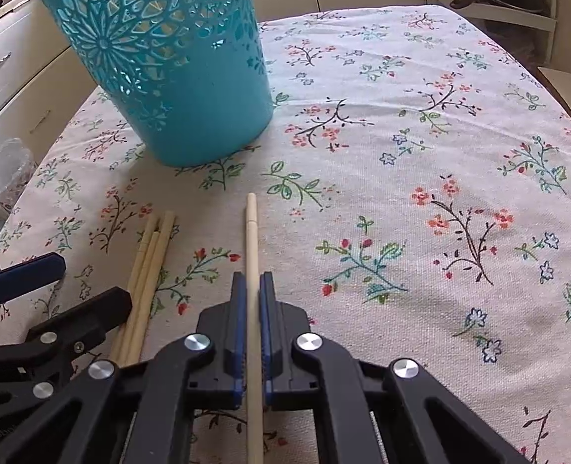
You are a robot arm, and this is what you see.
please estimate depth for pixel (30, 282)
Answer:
13.2 cm
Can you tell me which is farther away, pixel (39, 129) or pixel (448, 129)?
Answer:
pixel (39, 129)
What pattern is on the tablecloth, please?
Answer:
Sprigs of small flowers and leaves
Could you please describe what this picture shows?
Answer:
A black gripper reaches over a cloth-covered table with thin wooden sticks lying on it and a turquoise container standing at the back.
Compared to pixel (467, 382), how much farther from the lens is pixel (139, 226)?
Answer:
8.2 cm
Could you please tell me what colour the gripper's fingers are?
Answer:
Black
